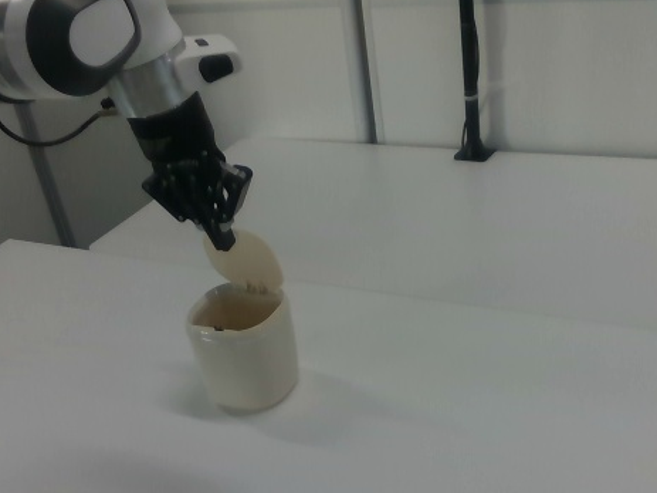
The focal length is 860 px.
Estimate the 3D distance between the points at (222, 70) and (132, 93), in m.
0.089
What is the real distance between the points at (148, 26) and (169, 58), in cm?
3.5
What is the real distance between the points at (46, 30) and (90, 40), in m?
0.036
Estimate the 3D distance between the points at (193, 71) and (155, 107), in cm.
5.0
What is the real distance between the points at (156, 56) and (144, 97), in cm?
4.0
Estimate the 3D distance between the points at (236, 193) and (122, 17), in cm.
21.3
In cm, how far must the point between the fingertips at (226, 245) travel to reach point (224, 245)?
1.6
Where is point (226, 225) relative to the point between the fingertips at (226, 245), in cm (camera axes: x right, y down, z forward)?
0.4, -1.9, -2.9
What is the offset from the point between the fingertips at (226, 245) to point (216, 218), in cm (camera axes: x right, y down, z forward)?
-0.5, -2.5, -4.2
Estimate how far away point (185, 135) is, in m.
0.845
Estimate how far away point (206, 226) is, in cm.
94.0
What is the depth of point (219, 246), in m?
0.958
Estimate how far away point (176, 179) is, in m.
0.895
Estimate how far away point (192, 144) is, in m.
0.853
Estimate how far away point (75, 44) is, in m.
0.699
